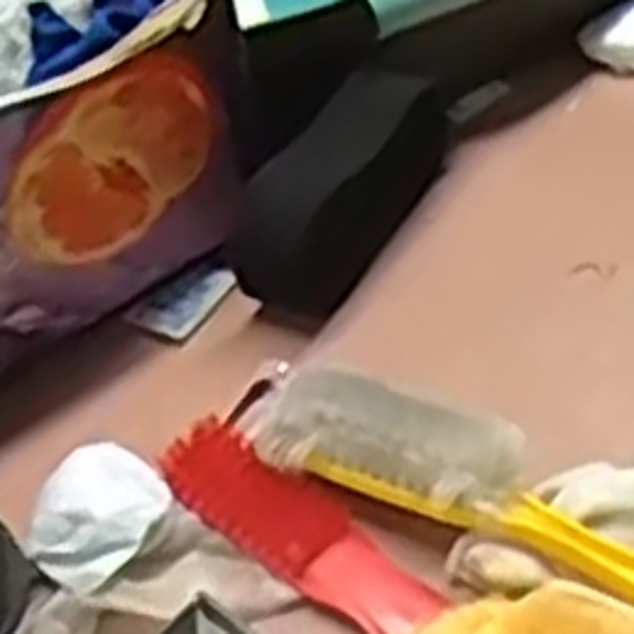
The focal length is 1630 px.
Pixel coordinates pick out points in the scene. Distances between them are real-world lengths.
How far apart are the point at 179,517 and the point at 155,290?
0.438ft

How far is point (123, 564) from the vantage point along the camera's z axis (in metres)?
0.618

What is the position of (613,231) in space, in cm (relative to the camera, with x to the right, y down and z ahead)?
(13.3, -3.8, 72.7)

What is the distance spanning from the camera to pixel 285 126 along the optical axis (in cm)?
71.2

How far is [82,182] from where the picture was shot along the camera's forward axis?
66.5cm

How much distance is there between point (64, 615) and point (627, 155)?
0.338m

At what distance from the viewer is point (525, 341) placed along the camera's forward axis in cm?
69.3

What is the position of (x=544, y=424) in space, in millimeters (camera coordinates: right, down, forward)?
(94, 44, 669)

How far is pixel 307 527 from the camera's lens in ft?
2.039

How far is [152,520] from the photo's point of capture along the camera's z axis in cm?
62.5

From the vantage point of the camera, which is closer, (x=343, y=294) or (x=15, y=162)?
(x=15, y=162)

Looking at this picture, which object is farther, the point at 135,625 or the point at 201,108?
the point at 201,108

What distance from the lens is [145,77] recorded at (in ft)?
2.140

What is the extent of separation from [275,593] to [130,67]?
0.212 meters

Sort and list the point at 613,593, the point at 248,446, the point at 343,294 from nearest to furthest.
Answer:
1. the point at 613,593
2. the point at 248,446
3. the point at 343,294

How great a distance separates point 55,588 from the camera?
0.626 metres

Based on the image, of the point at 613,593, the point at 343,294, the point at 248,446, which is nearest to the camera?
the point at 613,593

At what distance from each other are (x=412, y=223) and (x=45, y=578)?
23.4cm

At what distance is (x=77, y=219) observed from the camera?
676mm

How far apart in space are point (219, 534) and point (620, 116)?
29.5cm

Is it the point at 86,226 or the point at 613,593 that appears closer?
the point at 613,593

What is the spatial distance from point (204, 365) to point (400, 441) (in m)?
0.121

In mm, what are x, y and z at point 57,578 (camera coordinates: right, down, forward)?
(-99, 100, 623)
